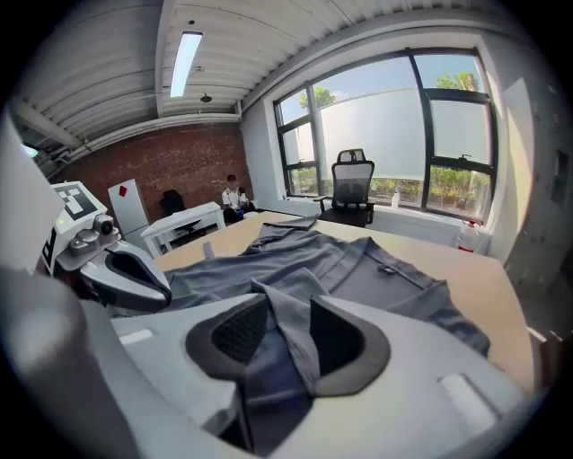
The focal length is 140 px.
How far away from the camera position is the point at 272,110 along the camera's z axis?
231.0 centimetres

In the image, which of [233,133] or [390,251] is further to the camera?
[233,133]

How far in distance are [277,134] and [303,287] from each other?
3.17 m

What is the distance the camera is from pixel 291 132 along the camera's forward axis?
2.39 m

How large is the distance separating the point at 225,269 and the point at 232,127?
3876 millimetres

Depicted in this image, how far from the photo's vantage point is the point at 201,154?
2.57m

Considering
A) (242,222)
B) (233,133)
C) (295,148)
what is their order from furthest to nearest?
1. (233,133)
2. (295,148)
3. (242,222)

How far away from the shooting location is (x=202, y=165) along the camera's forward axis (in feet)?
8.71

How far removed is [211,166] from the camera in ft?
9.16

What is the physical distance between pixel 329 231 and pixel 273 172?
2.70 metres

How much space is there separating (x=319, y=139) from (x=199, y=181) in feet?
8.77

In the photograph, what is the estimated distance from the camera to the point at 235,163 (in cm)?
316.5

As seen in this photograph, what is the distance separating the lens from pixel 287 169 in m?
2.83

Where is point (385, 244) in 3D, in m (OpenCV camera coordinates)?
(0.263, 0.041, 0.310)

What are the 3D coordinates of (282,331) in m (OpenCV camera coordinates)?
(-0.006, 0.138, 0.157)

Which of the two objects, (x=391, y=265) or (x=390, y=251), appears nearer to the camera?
(x=391, y=265)

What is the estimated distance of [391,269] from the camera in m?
0.23
